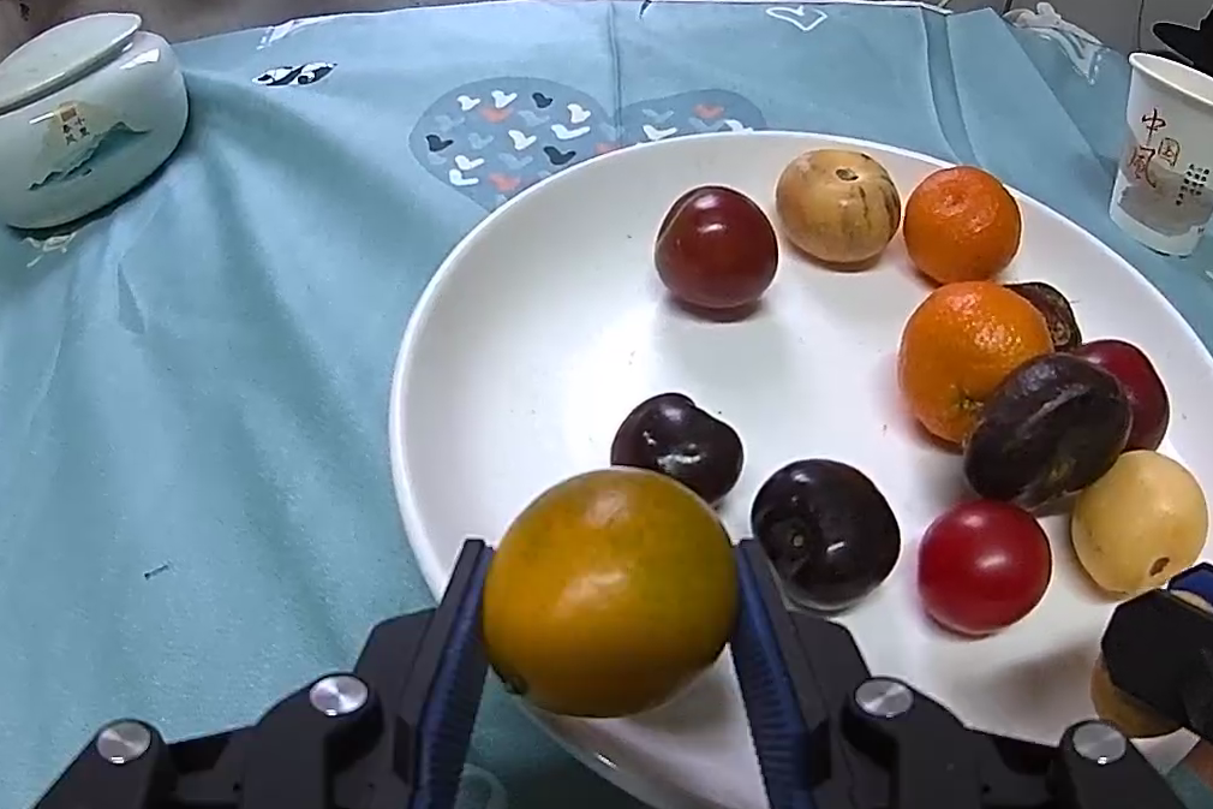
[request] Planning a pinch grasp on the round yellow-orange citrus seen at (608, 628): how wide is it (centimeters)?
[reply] 3.7 centimeters
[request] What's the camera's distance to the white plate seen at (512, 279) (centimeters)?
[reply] 22.6 centimeters
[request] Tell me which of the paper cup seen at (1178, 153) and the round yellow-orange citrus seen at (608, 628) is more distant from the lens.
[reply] The paper cup
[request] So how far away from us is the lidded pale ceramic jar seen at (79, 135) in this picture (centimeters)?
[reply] 28.1 centimeters
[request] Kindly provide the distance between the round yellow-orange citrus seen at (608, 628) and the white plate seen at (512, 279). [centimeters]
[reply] 15.0 centimeters
